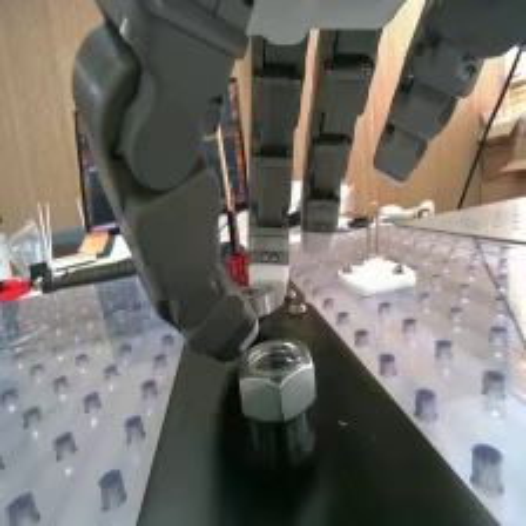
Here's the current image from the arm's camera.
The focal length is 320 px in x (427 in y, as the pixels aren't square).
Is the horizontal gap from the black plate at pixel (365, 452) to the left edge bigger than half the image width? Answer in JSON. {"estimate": "yes"}
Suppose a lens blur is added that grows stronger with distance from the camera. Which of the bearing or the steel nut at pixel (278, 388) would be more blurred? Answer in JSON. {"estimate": "the bearing"}
